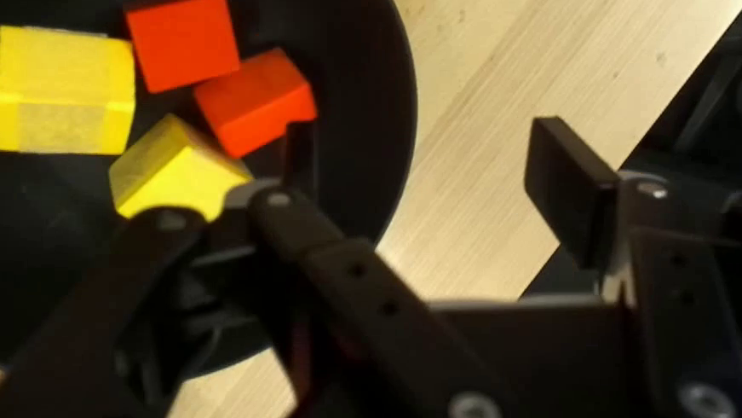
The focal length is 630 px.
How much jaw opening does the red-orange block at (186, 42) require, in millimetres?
35

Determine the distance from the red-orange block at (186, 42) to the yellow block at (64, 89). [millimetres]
45

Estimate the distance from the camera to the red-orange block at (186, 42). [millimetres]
223

